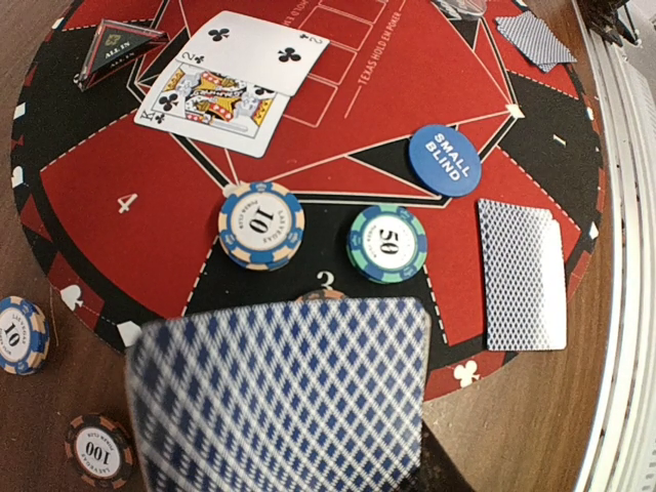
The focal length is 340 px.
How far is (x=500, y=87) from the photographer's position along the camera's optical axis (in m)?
0.223

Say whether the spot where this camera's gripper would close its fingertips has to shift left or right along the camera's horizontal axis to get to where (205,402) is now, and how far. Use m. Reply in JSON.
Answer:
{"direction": "left", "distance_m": 0.019}

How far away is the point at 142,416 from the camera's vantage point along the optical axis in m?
0.035

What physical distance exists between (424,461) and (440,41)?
0.271m

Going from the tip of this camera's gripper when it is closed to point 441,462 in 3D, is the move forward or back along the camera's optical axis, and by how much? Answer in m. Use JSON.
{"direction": "back", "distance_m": 0.027}

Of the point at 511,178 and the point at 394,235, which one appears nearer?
the point at 394,235

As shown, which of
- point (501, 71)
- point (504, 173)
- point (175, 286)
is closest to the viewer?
point (175, 286)

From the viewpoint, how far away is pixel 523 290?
18.4 centimetres

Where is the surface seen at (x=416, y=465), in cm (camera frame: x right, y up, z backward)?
(1.7, -4.6, -6.5)

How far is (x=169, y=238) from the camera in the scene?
0.522 ft

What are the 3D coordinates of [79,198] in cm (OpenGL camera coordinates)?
(-14.4, 3.2, -15.4)

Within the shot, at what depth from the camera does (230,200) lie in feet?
0.508

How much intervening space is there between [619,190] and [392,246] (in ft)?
0.782

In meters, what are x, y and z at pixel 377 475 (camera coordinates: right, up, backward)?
(0.008, -0.044, -0.060)

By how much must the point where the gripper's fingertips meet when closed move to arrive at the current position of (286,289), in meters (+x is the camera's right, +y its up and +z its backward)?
(-0.026, 0.037, -0.070)

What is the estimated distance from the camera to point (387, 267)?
0.163 metres

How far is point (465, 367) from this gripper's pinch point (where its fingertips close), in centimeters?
10.2

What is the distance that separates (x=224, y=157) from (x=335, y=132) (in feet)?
0.208

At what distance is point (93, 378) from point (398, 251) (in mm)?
169

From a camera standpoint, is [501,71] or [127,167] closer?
[127,167]

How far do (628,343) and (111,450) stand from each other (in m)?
0.343

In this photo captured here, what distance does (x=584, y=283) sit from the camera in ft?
0.652

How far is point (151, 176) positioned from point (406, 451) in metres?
0.174

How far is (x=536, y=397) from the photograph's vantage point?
0.174 m

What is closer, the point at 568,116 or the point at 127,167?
the point at 127,167

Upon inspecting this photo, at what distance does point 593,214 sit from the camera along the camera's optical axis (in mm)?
212

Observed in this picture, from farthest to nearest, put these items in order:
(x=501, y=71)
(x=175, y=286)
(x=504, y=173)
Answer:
(x=501, y=71) → (x=504, y=173) → (x=175, y=286)
